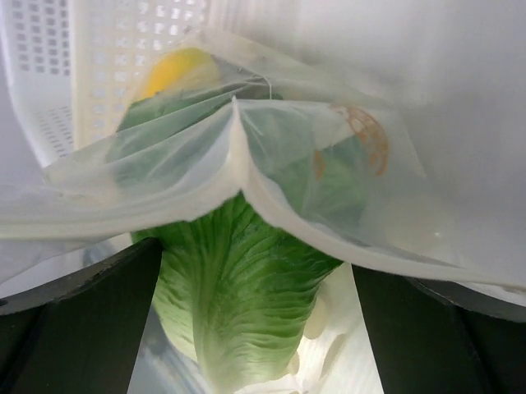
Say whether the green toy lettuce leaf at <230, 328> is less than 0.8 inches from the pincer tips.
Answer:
No.
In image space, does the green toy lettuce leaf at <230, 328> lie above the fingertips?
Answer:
No.
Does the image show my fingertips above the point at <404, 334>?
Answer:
Yes.
